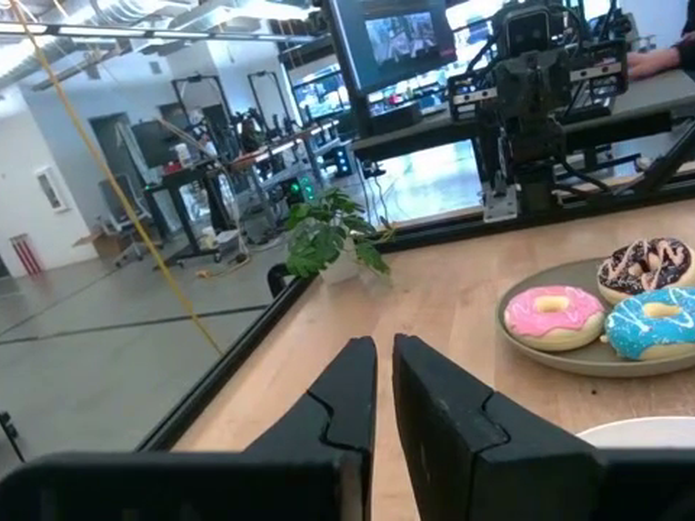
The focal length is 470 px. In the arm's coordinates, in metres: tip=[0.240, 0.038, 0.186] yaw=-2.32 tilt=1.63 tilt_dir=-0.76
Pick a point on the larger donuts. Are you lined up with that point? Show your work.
Larger donuts: at (658, 319)
Going straight down, the gripper lands: below the picture
Error right in the picture: about 0.202 m
Error up in the picture: about 0.233 m
Picture right, in the arm's axes = (cos(yaw), sin(yaw)) = (cos(-2.32), sin(-2.32)) = (-0.681, -0.732)
Picture up, in the arm's axes = (-sin(yaw), cos(yaw)) = (0.732, -0.681)
Move = error right * picture right + error up * picture up = 0.202 * (-0.681, -0.732) + 0.233 * (0.732, -0.681) = (0.033, -0.307) m
New position = tip + move = (0.240, 0.038) + (0.033, -0.307) = (0.273, -0.269) m
Length of the move = sqrt(0.033^2 + (-0.307)^2) = 0.309 m
Lined up (within 0.02 m)? 0.309 >= 0.02, so no
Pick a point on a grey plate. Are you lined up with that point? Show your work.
Grey plate: at (592, 359)
Going straight down, the gripper lands: below the picture
Error right in the picture: about 0.157 m
Error up in the picture: about 0.251 m
Picture right, in the arm's axes = (cos(yaw), sin(yaw)) = (cos(-2.32), sin(-2.32)) = (-0.681, -0.732)
Picture up, in the arm's axes = (-sin(yaw), cos(yaw)) = (0.732, -0.681)
Move = error right * picture right + error up * picture up = 0.157 * (-0.681, -0.732) + 0.251 * (0.732, -0.681) = (0.077, -0.286) m
New position = tip + move = (0.240, 0.038) + (0.077, -0.286) = (0.317, -0.248) m
Length of the move = sqrt(0.077^2 + (-0.286)^2) = 0.296 m
Lined up (within 0.02 m)? 0.296 >= 0.02, so no
